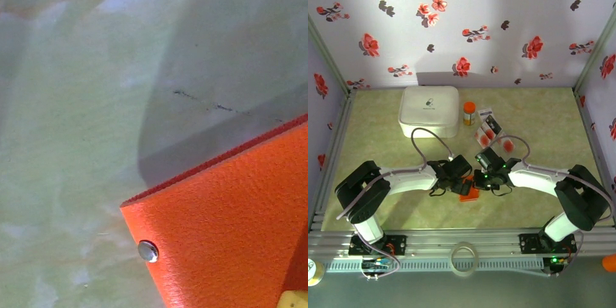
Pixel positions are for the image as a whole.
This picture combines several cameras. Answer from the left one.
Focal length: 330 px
Next target the card holder at (244, 249): what gripper-frame move gets the fingertips there? In mm, please.
35 to the right, 13 up, 0 forward

